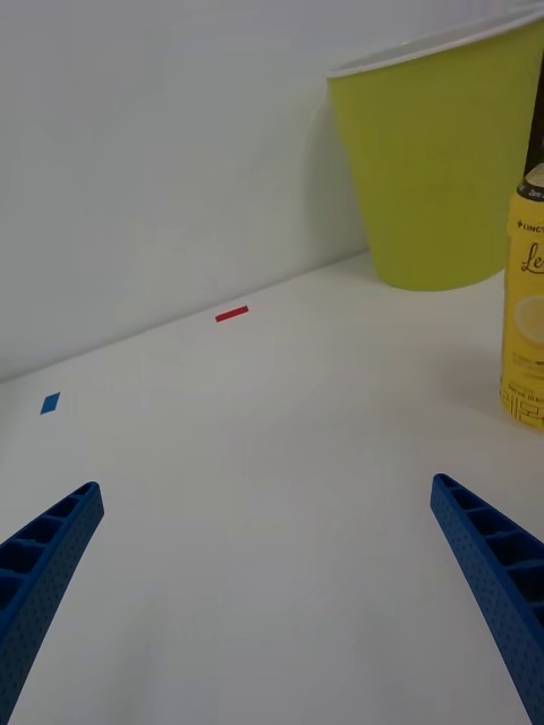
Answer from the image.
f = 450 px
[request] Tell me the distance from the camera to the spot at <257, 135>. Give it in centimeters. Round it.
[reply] 52cm
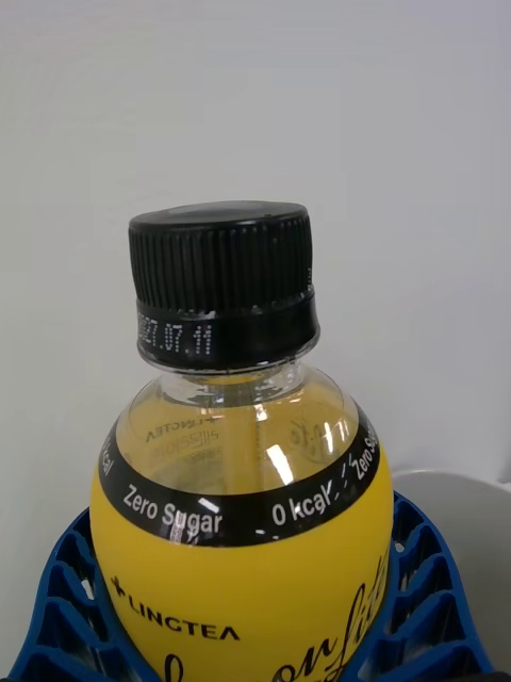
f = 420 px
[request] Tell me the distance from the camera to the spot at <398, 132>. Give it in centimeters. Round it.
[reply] 31cm
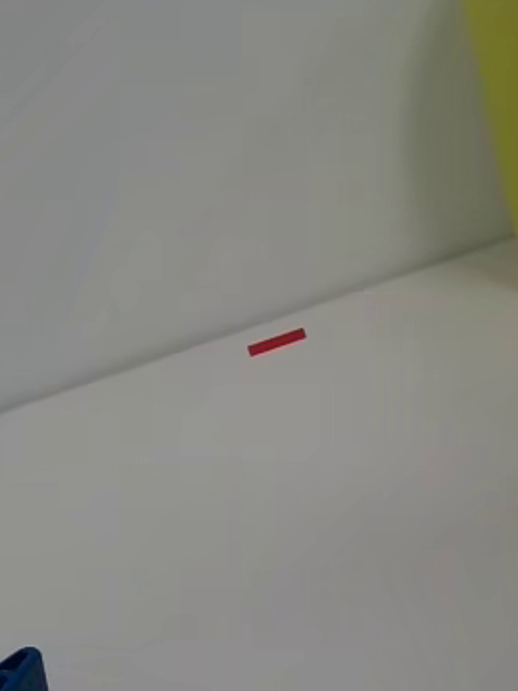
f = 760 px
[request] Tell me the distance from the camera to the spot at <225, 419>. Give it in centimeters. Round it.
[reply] 53cm
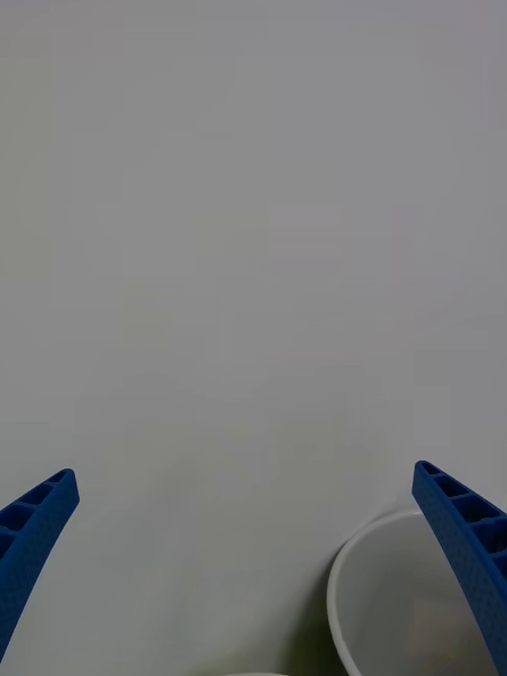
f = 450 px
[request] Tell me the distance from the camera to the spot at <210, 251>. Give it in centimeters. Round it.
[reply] 22cm
